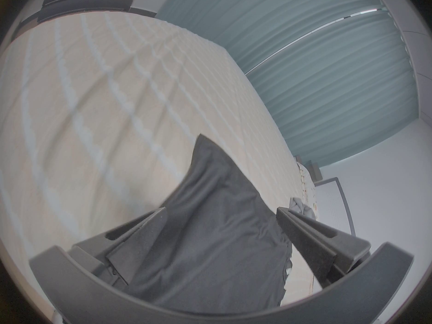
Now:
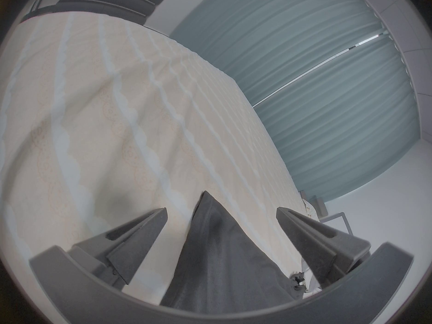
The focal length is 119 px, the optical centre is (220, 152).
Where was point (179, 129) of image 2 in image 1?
[175, 82]
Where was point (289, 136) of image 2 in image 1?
[283, 100]
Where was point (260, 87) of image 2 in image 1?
[253, 54]
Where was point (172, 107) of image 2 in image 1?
[169, 70]
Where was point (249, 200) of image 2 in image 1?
[228, 133]
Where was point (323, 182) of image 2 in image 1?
[317, 147]
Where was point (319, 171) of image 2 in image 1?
[313, 136]
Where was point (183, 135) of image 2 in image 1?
[177, 85]
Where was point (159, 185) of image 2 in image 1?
[165, 106]
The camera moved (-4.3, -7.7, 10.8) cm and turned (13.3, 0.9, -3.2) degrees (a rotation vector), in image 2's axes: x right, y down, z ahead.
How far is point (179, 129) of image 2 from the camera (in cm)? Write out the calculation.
In image 1: (175, 82)
Lens distortion: too large to triangulate
Depth ~ 17.1 cm
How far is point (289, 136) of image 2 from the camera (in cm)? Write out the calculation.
In image 1: (283, 100)
Lens distortion: too large to triangulate
Depth ~ 124.5 cm
